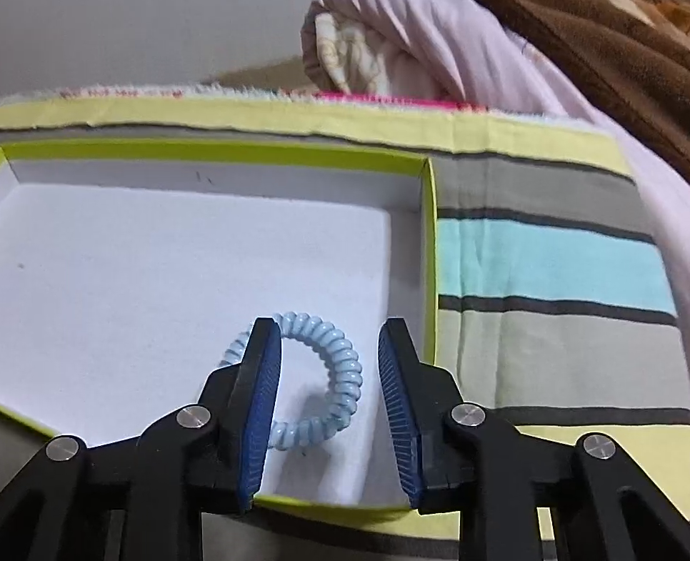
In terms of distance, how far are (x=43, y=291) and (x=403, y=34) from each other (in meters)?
0.419

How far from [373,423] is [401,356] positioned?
60 millimetres

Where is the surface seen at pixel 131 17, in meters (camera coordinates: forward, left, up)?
(0.895, 0.557, 0.669)

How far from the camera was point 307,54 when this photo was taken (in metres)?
0.597

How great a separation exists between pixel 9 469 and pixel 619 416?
252 millimetres

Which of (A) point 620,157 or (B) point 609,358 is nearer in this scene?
(B) point 609,358

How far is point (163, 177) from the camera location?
223mm

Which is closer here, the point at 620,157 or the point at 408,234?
the point at 408,234

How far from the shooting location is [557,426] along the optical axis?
148mm

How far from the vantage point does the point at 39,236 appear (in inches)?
8.30

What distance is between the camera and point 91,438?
5.79 inches

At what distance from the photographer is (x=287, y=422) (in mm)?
155

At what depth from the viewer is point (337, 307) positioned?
0.610 feet

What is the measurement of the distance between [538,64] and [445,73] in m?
0.095

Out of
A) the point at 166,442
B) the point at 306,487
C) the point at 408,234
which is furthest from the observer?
the point at 408,234

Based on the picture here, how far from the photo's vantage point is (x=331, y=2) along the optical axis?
0.496 metres

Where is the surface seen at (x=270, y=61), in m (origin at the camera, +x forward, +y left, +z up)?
(1.150, 0.215, 0.629)

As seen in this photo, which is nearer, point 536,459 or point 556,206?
point 536,459

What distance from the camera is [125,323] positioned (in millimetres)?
180

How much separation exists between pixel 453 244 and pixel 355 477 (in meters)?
0.115

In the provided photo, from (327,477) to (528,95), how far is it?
0.340 meters

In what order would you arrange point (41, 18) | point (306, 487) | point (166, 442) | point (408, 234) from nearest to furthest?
1. point (166, 442)
2. point (306, 487)
3. point (408, 234)
4. point (41, 18)

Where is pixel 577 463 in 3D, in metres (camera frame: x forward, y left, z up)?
(0.069, -0.043, -0.035)
